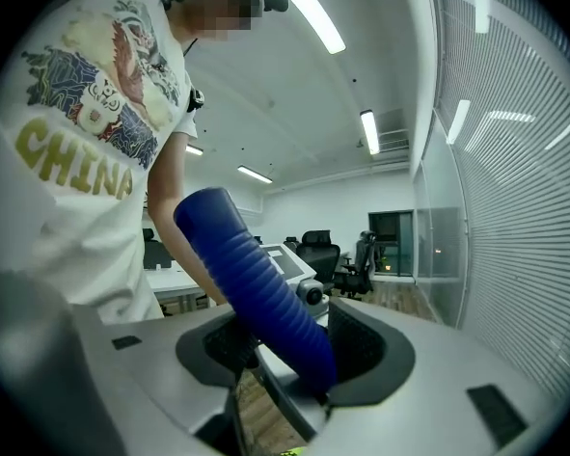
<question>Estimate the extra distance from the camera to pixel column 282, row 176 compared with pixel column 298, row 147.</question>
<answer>1.79 meters</answer>
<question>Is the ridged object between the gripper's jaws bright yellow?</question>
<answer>No, it's dark blue.</answer>
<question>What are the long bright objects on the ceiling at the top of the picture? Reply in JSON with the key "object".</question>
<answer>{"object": "ceiling lights"}</answer>
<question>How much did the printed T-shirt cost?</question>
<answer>I can't tell the shirt's price from a photo.</answer>
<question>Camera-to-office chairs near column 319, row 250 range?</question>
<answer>1.53 meters</answer>
